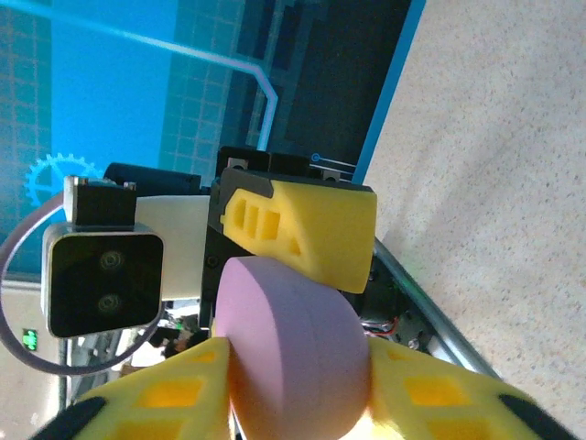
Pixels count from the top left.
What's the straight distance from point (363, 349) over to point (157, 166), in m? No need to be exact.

I'd say 0.72 metres.

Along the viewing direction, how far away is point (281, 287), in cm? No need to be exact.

Maybe 8 centimetres.

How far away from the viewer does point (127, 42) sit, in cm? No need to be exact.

Around 62 centimetres.

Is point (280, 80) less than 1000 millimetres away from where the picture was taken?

Yep

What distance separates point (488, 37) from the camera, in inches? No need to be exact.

The depth is 18 inches.

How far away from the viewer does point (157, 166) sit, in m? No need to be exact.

About 0.72 metres from the camera.

